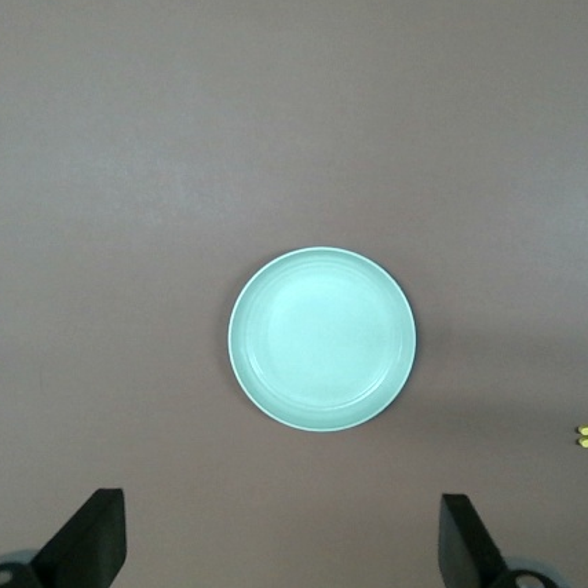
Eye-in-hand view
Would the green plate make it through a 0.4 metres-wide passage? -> yes
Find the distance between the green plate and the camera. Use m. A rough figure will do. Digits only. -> 0.59
